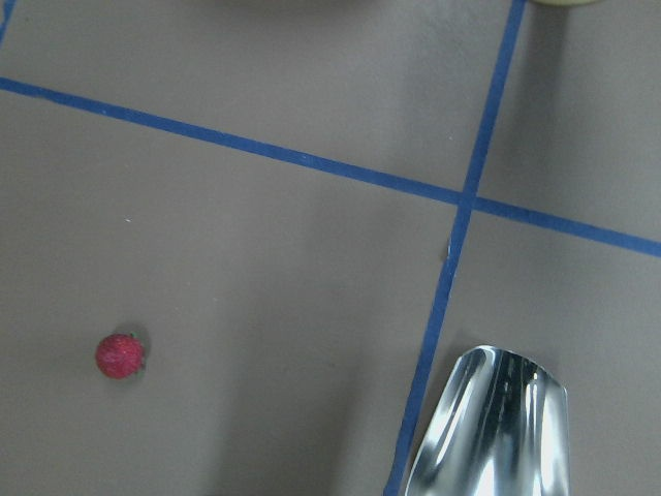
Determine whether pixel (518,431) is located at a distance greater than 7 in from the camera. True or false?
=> true
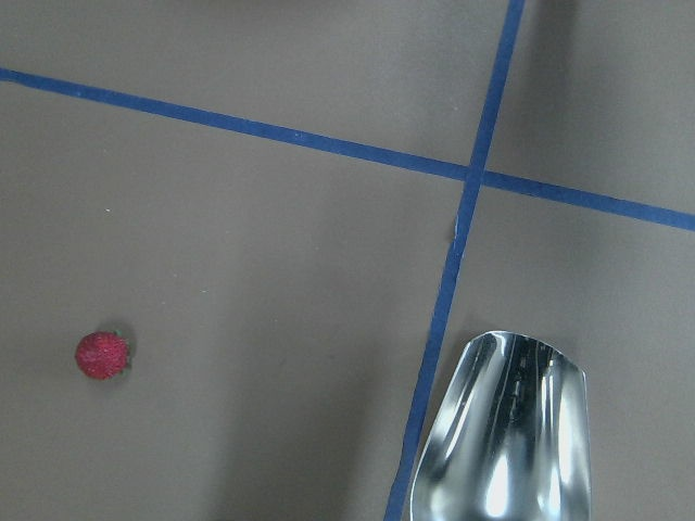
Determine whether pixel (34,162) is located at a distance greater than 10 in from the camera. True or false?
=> true
